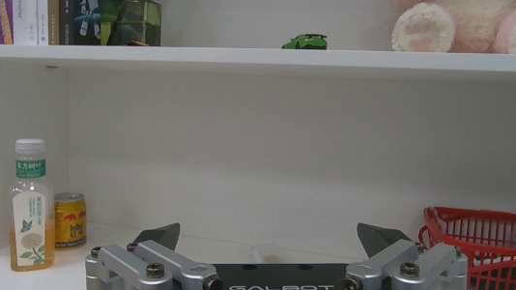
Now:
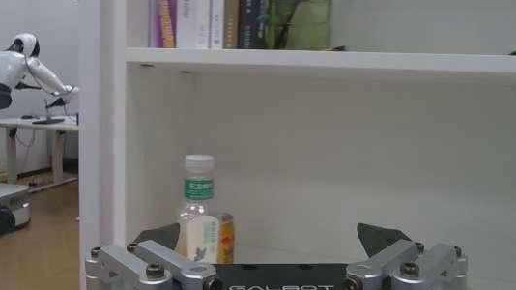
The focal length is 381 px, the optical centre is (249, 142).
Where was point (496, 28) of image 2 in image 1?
[316, 25]
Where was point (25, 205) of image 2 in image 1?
out of view
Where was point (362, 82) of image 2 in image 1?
[207, 75]
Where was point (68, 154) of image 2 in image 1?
hidden
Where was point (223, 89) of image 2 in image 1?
[92, 82]
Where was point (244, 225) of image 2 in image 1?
[115, 207]
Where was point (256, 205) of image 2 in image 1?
[124, 188]
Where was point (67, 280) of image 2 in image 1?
hidden
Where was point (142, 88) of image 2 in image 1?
out of view
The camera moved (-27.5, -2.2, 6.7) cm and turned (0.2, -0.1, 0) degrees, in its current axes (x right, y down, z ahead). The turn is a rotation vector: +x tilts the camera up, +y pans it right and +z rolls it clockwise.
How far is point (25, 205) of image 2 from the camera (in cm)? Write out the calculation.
Same point in image 1: out of view, so can't triangulate
Estimated depth ≈ 279.9 cm
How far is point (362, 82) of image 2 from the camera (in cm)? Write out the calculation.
Same point in image 1: (207, 75)
Lens distortion: small
Corrected for the turn = (207, 75) rotated by (-0.2, 0.1, 0) degrees = (208, 76)
Parallax in x = 208 − 362 = -154 px
Pixels from centre = 208 − 249 = -41 px
Depth = (focal length × move right − pixels from centre × move ahead) / parallax = (381 × (-27.5) − (-41) × 6.7) / (-154) = (-10477.5 − (-274.7)) / (-154) = -10202.8 / (-154) = 66.3 cm
